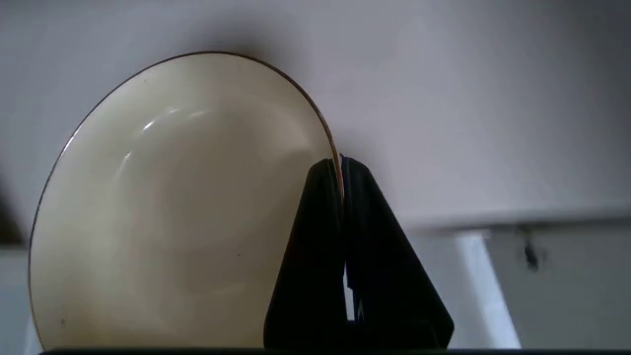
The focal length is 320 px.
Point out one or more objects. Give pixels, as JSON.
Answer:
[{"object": "small bowl", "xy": [177, 197]}]

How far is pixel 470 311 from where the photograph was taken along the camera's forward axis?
52.6cm

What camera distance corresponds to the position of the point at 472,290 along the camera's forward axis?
0.528 meters

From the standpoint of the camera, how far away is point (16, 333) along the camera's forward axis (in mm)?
547

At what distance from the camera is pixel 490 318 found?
20.55 inches
